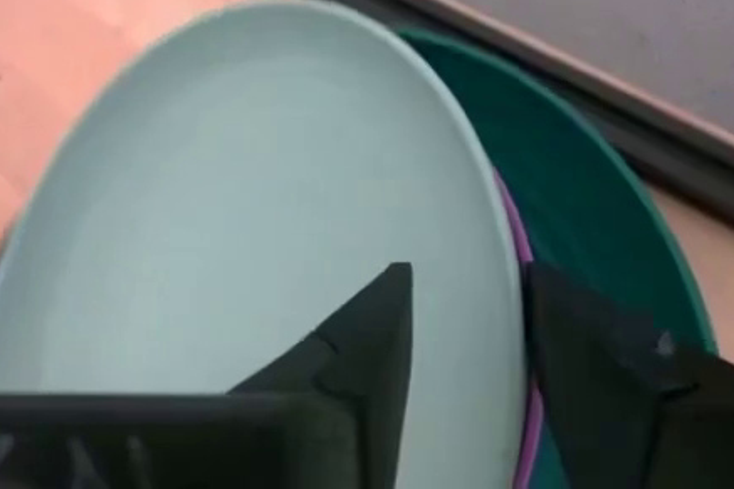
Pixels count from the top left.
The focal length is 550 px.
The distance separating the mint plate near (246, 204) from the fingertips is 98 millimetres.
Moving straight along its axis, the tool tip reaches the level of the dark green plate near (597, 204) after 67 millimetres.
Seen from the wrist camera, the dark green plate near (597, 204) is offset from the fingertips by 48 millimetres to the right.
